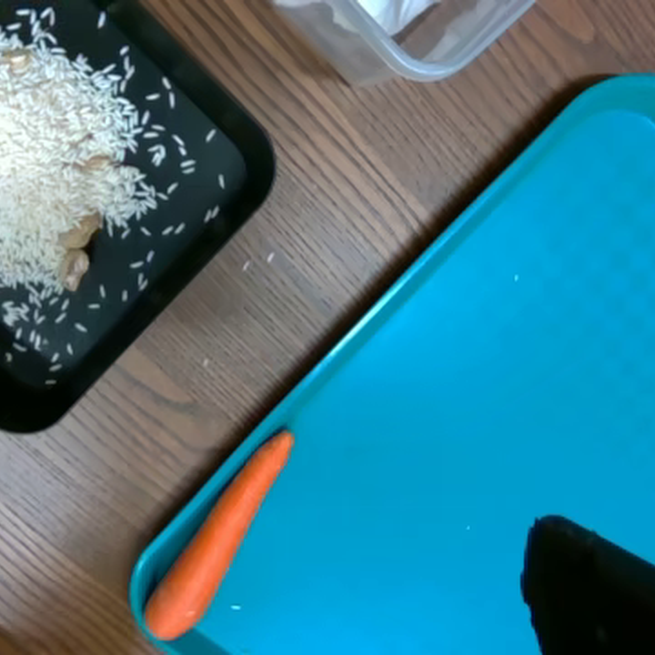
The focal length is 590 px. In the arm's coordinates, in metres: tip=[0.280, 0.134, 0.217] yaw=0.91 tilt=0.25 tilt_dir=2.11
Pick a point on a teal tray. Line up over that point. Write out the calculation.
Teal tray: pixel (577, 373)
Going straight down, the gripper lands at: (204, 299)
Offset right in the image: about 0.215 m
Offset up in the image: about -0.043 m
Image right, in the arm's axes = (cos(yaw), sin(yaw)) = (cos(0.91), sin(0.91)) = (0.614, 0.790)
Image up, in the arm's axes = (-sin(yaw), cos(yaw)) = (-0.790, 0.614)
Move = offset right * image right + offset up * image up = 0.215 * (0.614, 0.790) + (-0.043) * (-0.790, 0.614) = (0.166, 0.143) m
Goal = tip + move = (0.280, 0.134) + (0.166, 0.143) = (0.446, 0.277) m
Distance to move = sqrt(0.166^2 + 0.143^2) = 0.219 m
Lined up to begin with (within 0.02 m)? 0.219 >= 0.02, so no
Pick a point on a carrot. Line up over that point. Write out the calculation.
Carrot: pixel (184, 592)
Going straight down, the gripper lands at: (204, 299)
Offset right in the image: about -0.012 m
Offset up in the image: about -0.157 m
Image right, in the arm's axes = (cos(yaw), sin(yaw)) = (cos(0.91), sin(0.91)) = (0.614, 0.790)
Image up, in the arm's axes = (-sin(yaw), cos(yaw)) = (-0.790, 0.614)
Move = offset right * image right + offset up * image up = -0.012 * (0.614, 0.790) + (-0.157) * (-0.790, 0.614) = (0.117, -0.106) m
Goal = tip + move = (0.280, 0.134) + (0.117, -0.106) = (0.397, 0.028) m
Distance to move = sqrt(0.117^2 + (-0.106)^2) = 0.158 m
Lined up to begin with (within 0.02 m)? 0.158 >= 0.02, so no
